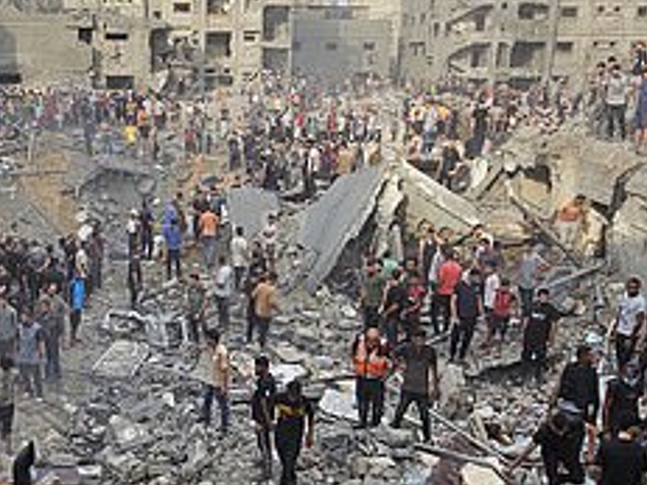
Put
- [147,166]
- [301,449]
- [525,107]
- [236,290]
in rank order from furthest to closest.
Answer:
[525,107] → [147,166] → [236,290] → [301,449]

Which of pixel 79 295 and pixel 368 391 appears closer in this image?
pixel 368 391

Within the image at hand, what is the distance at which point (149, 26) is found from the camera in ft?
141

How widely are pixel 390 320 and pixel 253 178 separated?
12.2 meters

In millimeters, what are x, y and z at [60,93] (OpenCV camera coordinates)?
(-10689, -5978, 35627)

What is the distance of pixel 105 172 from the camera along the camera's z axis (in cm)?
2636

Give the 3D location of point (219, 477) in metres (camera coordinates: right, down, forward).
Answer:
(-1.19, 2.67, 10.00)

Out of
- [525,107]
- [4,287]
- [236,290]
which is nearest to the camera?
[4,287]

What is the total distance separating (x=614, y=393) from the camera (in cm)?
988

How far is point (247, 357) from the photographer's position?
13669 millimetres

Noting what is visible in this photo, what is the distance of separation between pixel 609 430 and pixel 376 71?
5085cm

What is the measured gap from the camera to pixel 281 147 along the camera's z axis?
26.4 meters

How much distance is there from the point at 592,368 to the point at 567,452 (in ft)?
3.18

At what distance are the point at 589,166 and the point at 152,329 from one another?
9.73 metres

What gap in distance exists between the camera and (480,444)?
11.0 meters

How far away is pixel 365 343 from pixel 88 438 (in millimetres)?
3785

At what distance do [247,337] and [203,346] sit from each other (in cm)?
79

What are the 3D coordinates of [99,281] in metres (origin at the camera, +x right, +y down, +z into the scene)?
(-4.41, 0.77, 17.18)

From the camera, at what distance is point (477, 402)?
1263cm

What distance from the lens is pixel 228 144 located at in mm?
29300

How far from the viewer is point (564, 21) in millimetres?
48299

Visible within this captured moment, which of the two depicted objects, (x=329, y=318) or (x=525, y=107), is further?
(x=525, y=107)

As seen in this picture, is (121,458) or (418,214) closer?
(121,458)
